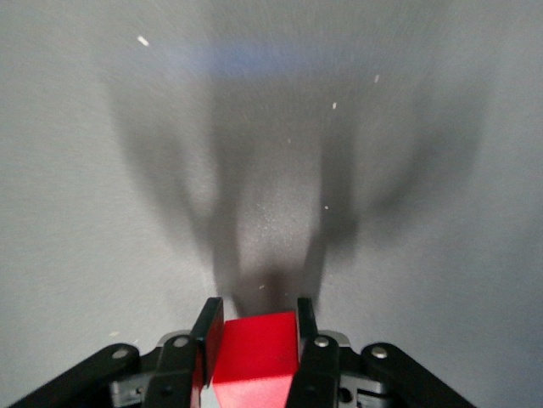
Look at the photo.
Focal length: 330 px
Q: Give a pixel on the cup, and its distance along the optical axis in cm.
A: No cup in view.
